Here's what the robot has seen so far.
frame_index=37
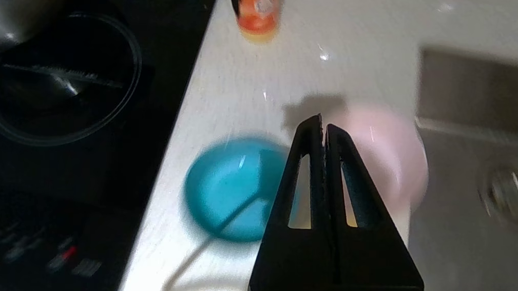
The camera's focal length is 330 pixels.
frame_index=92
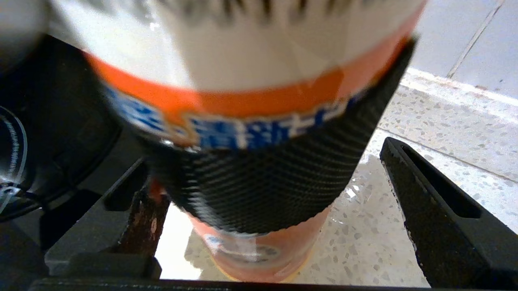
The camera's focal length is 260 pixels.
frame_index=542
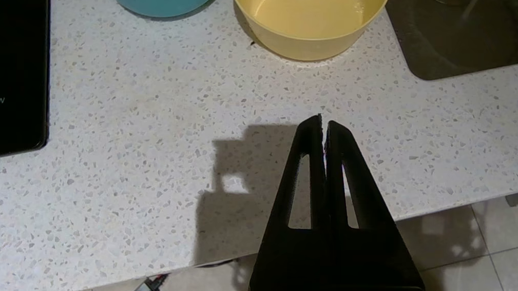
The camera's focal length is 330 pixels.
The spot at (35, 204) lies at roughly 25 cm from the camera.
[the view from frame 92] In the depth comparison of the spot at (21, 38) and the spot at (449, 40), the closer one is the spot at (449, 40).
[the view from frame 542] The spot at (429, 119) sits 25 cm from the camera.
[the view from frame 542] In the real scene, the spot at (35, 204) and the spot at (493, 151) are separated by 35 cm, point to point.
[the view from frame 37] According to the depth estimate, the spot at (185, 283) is 33 cm from the camera.
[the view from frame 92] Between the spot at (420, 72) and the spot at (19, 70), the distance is 33 cm.
